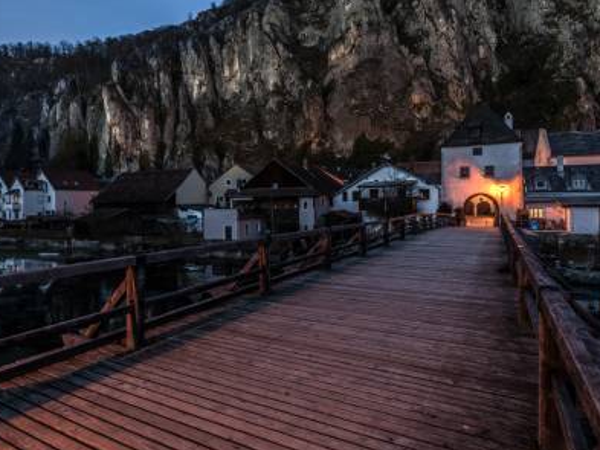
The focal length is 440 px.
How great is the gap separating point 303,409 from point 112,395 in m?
1.67

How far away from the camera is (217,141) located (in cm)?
7805

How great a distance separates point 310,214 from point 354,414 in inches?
1480

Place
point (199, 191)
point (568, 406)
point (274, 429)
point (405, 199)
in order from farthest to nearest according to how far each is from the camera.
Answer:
point (199, 191) > point (405, 199) > point (274, 429) > point (568, 406)

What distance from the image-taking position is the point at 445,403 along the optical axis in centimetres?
391

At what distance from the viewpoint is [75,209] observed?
62732 mm

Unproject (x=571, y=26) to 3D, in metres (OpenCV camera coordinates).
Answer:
(44.61, -33.14, 78.32)

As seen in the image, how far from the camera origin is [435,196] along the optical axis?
41228mm

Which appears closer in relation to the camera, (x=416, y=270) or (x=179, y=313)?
(x=179, y=313)

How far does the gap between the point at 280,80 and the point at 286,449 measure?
80720 mm

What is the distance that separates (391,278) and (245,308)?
3972mm

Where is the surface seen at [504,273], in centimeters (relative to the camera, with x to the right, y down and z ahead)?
(453, 108, 1062)

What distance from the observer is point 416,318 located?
673 cm

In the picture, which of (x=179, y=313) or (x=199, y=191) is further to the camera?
(x=199, y=191)

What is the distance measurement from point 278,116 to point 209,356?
75113 millimetres

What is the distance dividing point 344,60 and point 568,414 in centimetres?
8015

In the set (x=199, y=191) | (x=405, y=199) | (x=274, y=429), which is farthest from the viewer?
(x=199, y=191)

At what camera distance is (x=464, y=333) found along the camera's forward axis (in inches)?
236

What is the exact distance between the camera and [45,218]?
5467cm

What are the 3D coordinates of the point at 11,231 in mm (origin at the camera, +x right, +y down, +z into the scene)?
(-37035, 785, 52951)

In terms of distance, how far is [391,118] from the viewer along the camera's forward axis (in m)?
72.5

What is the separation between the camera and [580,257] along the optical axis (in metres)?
33.5

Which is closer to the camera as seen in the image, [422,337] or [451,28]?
[422,337]
